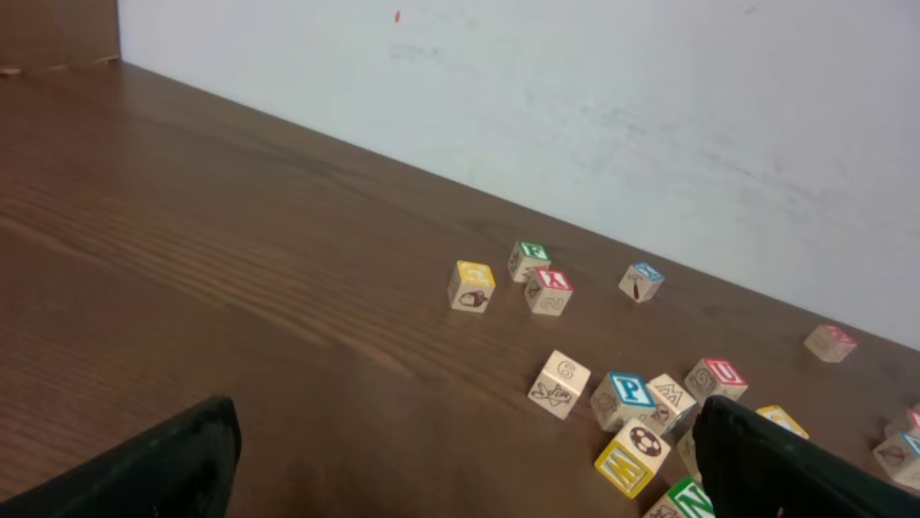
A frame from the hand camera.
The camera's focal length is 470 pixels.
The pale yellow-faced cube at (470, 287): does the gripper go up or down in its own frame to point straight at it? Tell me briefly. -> Go down.
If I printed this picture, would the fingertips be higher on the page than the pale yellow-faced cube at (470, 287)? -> No.
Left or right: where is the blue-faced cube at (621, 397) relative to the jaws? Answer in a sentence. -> To reach the blue-faced cube at (621, 397), the hand has to go right.
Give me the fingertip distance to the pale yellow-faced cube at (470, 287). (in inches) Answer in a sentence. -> The distance separating the pale yellow-faced cube at (470, 287) from the fingertips is 11.4 inches.
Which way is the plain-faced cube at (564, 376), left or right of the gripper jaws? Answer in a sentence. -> For alignment with the plain-faced cube at (564, 376), the direction of travel is right.
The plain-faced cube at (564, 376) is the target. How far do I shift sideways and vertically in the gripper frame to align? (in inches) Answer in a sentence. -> The gripper should go 2.7 inches to the right and 5.6 inches down.
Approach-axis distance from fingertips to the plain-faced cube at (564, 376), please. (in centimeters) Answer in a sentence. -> For the fingertips to be even with the plain-faced cube at (564, 376), the arm must advance 18.3 centimeters.
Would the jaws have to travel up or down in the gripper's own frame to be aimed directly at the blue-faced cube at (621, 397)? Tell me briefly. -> Go down.
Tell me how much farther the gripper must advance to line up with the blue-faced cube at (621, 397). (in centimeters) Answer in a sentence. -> To be level with the blue-faced cube at (621, 397), the gripper must still advance 17.7 centimeters.
